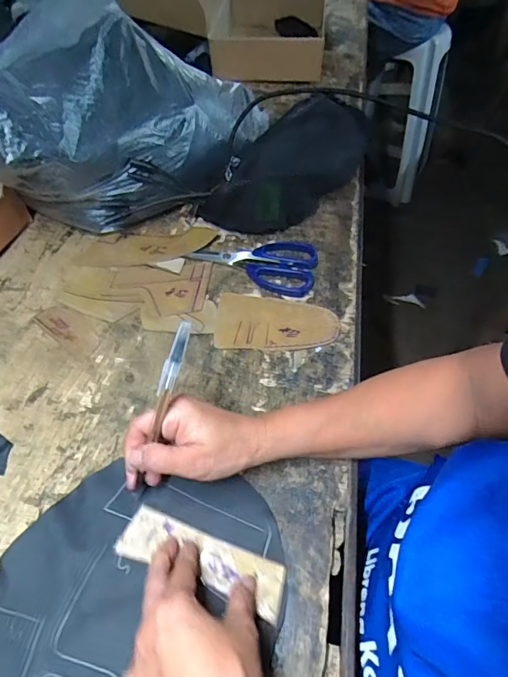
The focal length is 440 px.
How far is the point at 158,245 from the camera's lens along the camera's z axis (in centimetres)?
56.1

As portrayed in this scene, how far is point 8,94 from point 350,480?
490 millimetres

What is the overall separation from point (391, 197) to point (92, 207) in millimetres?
1429

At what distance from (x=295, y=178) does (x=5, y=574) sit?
1.619 ft

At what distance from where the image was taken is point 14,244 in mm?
563

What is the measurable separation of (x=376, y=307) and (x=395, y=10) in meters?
0.891

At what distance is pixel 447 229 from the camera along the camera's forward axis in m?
1.733

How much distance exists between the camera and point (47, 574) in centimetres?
33.4

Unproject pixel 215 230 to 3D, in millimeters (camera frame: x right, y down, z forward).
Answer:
(-51, -142, 575)

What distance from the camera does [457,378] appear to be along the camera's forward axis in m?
0.358

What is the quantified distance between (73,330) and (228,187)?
0.243m

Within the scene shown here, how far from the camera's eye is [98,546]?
1.134ft

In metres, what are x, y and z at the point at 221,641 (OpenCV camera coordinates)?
(-0.018, 0.174, 0.251)

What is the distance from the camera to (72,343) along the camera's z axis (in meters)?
0.470

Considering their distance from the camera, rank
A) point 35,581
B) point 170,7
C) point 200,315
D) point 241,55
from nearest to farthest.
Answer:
point 35,581 < point 200,315 < point 170,7 < point 241,55

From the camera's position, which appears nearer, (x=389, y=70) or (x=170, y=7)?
(x=170, y=7)

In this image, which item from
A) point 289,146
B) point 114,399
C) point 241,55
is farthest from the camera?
point 241,55

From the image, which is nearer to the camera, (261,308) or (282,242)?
(261,308)

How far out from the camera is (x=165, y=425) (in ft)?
1.088

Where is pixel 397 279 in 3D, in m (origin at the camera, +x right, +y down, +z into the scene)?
(0.561, -0.230, 1.711)

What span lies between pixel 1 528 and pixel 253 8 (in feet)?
3.519

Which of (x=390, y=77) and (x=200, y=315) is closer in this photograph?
(x=200, y=315)

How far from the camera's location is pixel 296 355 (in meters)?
0.464
